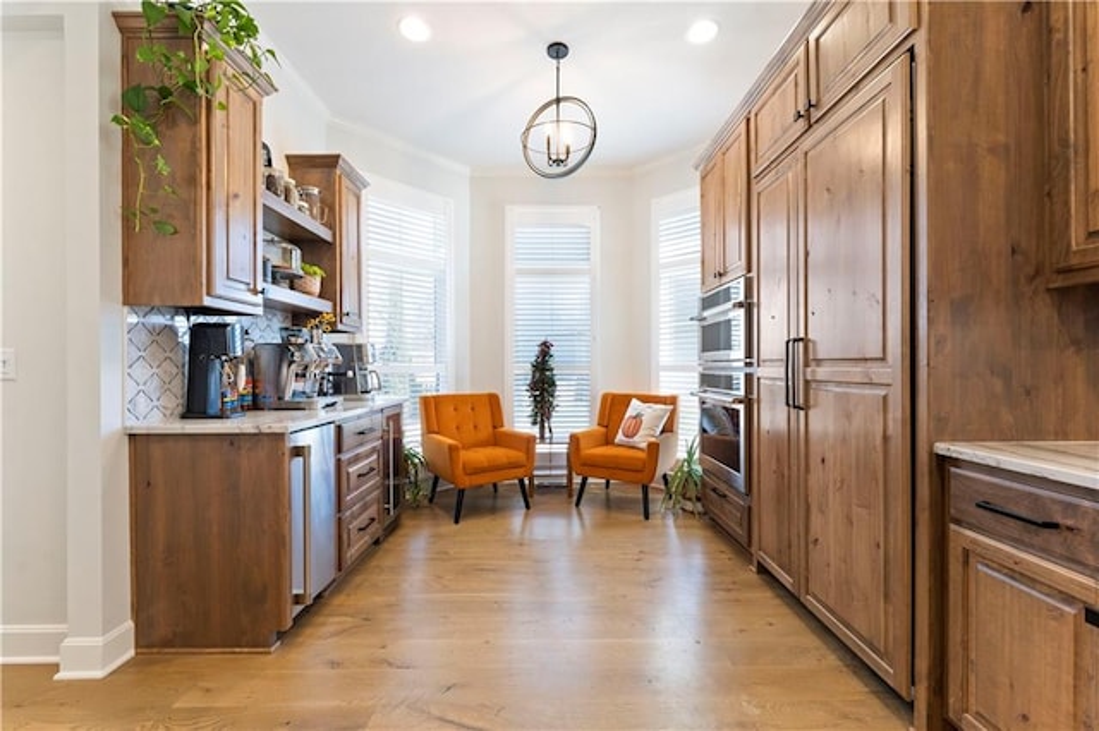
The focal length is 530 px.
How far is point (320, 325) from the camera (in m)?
3.225
